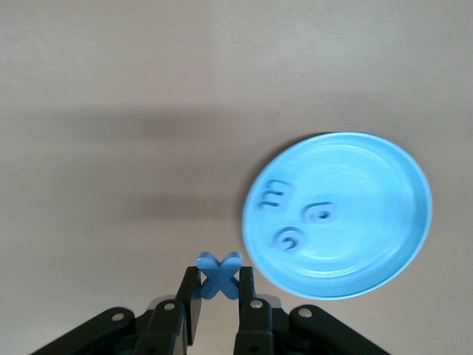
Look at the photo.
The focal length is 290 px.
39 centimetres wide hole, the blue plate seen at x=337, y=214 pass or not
Yes

